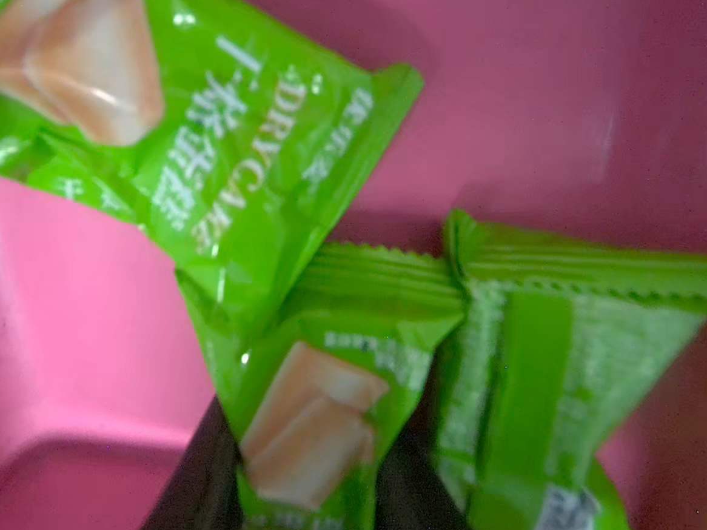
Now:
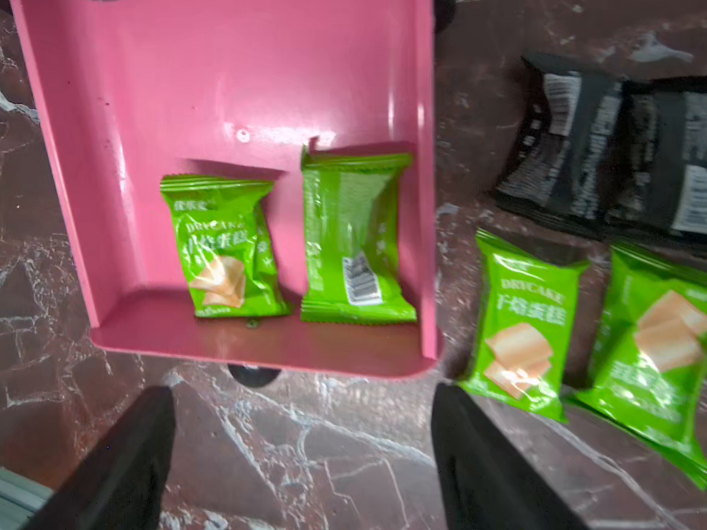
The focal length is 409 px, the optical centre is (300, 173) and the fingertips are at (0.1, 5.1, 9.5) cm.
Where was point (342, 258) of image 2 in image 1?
[550, 487]
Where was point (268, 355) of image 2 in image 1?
out of view
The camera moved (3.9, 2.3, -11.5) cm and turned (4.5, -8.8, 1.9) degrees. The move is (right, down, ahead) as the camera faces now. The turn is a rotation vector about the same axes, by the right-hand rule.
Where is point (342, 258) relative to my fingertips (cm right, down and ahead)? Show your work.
Same point in image 1: (550, 487)
Lens distortion: small
Corrected for the turn = (550, 487) rotated by (-4.5, 8.8, -1.9) degrees = (683, 575)
Disparity in x = 683 - 342 = 341 px
Pixels from centre = 683 - 300 = 383 px
Depth = (focal length × move right - pixels from centre × move ahead) / disparity = (409 × 3.9 - 383 × (-11.5)) / 341 = (1595.1 - (-4404.5)) / 341 = 5999.6 / 341 = 17.6 cm
Right of the camera ≈ 1.8 cm
Down from the camera ≈ 3.4 cm
From the fingertips = (right, down, depth) - fingertips = (1.8, 3.4, 17.6) - (0.1, 5.1, 9.5) = (1.7, -1.7, 8.1) cm
Between the fingers? no
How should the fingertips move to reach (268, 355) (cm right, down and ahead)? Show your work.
Same point in image 1: out of view, so can't triangulate
Depth ≈ 18.4 cm
Right of the camera ≈ -1.4 cm
Down from the camera ≈ 7.7 cm
From the fingertips = (right, down, depth) - fingertips = (-1.4, 7.7, 18.4) - (0.1, 5.1, 9.5) = (-1.5, 2.6, 8.9) cm
Between the fingers? no
